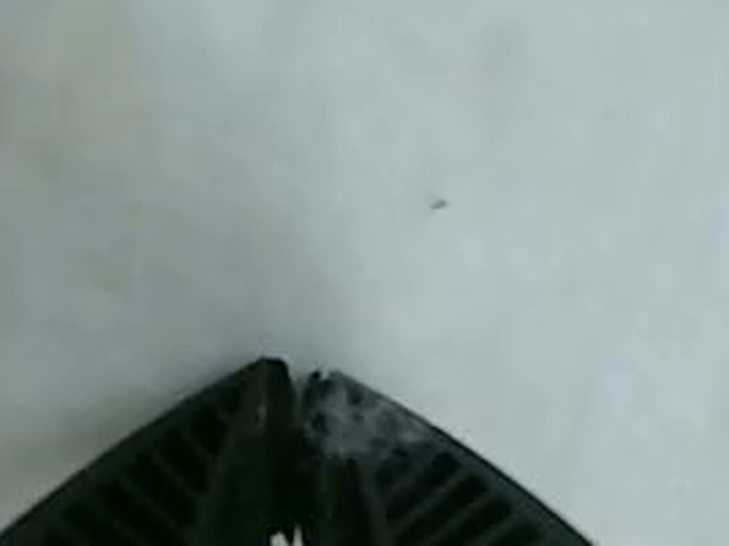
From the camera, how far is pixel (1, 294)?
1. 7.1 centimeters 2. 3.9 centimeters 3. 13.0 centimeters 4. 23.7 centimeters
3
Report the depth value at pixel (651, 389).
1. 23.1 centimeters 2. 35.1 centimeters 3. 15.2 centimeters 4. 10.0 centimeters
3
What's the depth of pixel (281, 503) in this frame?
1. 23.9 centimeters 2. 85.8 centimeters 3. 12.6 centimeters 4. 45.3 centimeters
3
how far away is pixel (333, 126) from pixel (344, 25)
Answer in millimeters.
11 millimeters
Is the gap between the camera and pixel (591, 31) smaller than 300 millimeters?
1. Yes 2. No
1
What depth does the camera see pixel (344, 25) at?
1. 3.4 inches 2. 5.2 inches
2
